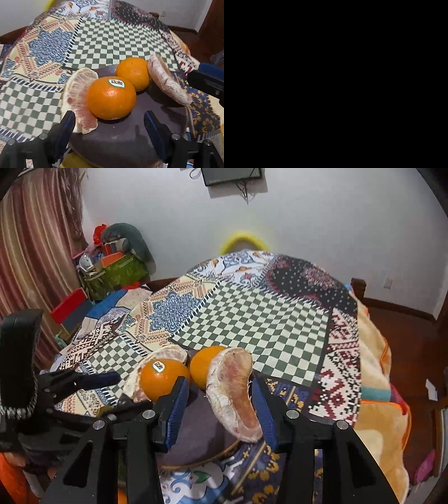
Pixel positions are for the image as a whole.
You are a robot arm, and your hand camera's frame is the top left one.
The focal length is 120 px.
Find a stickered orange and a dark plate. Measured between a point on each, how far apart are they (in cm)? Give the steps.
Stickered orange: at (111, 100), depth ≈ 13.8 cm
Dark plate: at (119, 143), depth ≈ 14.8 cm
Gap in the image plane ≈ 6.3 cm
Depth gap = 14.8 - 13.8 = 1.0 cm
Total distance = √(gap in the image plane² + depth gap²) = √(6.3² + 1.0²) = 6.4 cm
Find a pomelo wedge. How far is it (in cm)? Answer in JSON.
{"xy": [79, 100], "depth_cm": 16.7}
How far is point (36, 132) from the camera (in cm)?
14.4
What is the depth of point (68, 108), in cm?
15.5
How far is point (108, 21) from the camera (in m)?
0.337
